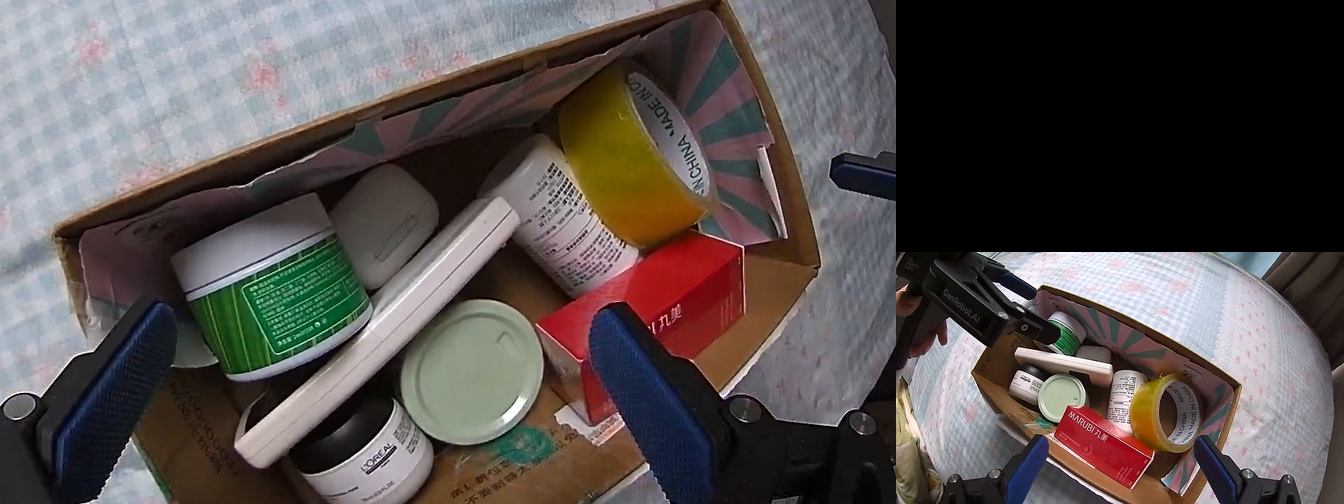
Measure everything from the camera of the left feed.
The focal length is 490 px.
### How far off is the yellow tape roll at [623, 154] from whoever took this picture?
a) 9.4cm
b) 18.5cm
b) 18.5cm

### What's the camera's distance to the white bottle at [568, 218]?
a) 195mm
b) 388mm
a) 195mm

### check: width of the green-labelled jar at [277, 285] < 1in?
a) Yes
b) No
b) No

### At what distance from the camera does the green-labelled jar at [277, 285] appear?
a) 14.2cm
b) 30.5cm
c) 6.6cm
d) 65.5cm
a) 14.2cm

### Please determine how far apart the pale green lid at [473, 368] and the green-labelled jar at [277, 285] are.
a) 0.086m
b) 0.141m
a) 0.086m

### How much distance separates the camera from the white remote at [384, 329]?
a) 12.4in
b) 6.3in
b) 6.3in

